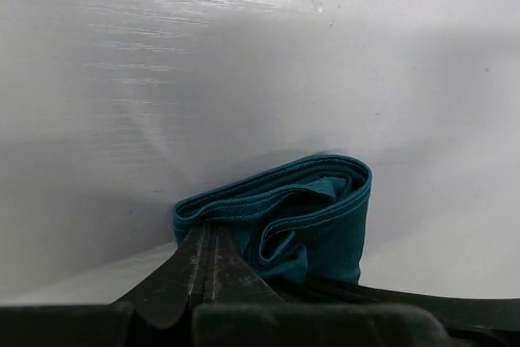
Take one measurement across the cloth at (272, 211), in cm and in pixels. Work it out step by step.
Physical span: about 4.0 cm
Endpoints: (272, 169), (272, 276)
Apparent span = 276 - 169 = 107 px
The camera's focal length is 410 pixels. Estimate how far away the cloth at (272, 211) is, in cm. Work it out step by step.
Distance from the camera = focal length * physical span / apparent span = 410 * 4.0 / 107 = 15.3 cm
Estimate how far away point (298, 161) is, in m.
0.158
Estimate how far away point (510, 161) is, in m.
0.242
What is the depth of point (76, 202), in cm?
12.5
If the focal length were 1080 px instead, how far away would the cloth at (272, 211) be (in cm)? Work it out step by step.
Distance from the camera = focal length * physical span / apparent span = 1080 * 4.0 / 107 = 40.4 cm
